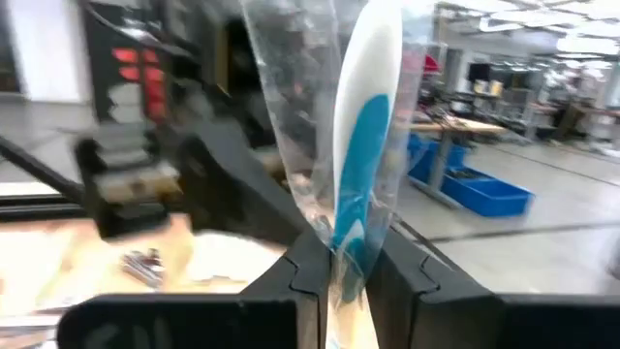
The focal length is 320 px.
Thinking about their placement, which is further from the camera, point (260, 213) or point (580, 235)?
point (580, 235)

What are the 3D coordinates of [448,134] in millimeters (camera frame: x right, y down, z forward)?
(1256, -382, 2879)

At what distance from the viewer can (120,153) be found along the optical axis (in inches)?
5.90

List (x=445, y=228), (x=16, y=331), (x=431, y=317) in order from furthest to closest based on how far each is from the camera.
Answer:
(x=445, y=228)
(x=16, y=331)
(x=431, y=317)

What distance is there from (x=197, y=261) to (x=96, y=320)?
46.3 centimetres

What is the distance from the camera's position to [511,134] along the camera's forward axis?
5543 millimetres

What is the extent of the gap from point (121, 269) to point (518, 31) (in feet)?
20.77

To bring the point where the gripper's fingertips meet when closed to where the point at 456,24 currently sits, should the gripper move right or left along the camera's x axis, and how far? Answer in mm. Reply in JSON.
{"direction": "right", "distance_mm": 2328}

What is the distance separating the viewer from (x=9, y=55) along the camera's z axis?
4124 mm

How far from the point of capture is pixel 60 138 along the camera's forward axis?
3.37 meters

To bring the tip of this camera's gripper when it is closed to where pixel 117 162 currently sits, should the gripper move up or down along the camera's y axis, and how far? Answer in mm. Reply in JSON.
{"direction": "up", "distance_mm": 25}

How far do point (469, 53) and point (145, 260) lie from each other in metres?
5.87

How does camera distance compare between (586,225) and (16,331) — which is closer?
(16,331)

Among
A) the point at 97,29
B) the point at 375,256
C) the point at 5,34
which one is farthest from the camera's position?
the point at 5,34

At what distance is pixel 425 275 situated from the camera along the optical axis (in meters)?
0.06

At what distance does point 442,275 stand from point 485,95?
6.04 m

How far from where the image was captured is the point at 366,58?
0.222 feet

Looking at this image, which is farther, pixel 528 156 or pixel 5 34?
pixel 528 156

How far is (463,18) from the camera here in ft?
16.37

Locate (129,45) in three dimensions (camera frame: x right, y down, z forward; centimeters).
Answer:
(-132.9, -95.0, 225.8)

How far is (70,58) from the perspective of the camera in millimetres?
4229

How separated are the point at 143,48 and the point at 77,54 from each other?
2.89 meters

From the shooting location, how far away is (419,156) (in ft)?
11.01

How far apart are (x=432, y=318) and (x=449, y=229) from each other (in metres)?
2.72

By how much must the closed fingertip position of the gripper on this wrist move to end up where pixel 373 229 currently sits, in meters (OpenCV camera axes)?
(0.005, -0.005, -0.028)

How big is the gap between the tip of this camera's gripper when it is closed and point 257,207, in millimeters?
45

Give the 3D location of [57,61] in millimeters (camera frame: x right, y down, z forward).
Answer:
(-3465, -1553, 4220)
